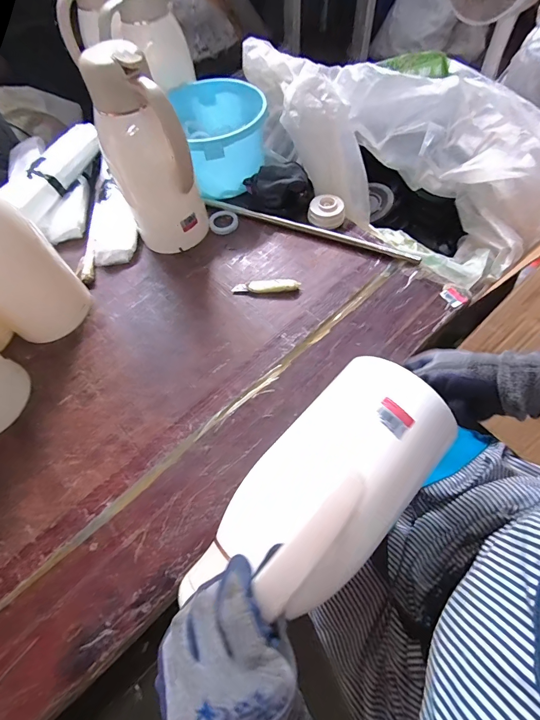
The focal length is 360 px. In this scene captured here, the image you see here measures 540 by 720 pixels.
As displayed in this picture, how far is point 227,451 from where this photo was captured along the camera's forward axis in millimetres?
481

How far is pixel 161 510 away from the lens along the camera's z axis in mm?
450

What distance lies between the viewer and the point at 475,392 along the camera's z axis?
1.165 ft

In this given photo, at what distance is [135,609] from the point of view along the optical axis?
0.400m

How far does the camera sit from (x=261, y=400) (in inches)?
20.13

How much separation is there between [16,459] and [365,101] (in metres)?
0.894

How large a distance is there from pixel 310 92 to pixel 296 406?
1.785 feet

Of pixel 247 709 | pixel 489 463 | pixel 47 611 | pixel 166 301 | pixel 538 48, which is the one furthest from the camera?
pixel 538 48

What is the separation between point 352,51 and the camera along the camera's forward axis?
6.549ft

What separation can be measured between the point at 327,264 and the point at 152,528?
0.484 meters

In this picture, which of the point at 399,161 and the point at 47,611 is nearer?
the point at 47,611

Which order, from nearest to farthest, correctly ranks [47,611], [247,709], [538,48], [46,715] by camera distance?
[247,709]
[46,715]
[47,611]
[538,48]

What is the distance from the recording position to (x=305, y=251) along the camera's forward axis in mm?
644

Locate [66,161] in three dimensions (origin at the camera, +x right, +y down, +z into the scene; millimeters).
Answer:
(-408, -398, 718)

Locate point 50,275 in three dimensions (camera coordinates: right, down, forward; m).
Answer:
(-0.337, -0.130, 0.550)

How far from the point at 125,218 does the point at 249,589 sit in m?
0.647

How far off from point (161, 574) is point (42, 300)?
1.384ft

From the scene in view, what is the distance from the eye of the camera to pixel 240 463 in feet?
1.551

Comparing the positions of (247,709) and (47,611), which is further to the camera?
(47,611)

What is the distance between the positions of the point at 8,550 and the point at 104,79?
605 mm

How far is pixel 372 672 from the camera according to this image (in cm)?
40.0

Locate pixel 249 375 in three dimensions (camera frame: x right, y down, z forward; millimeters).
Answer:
(-31, 23, 532)

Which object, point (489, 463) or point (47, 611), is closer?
point (47, 611)
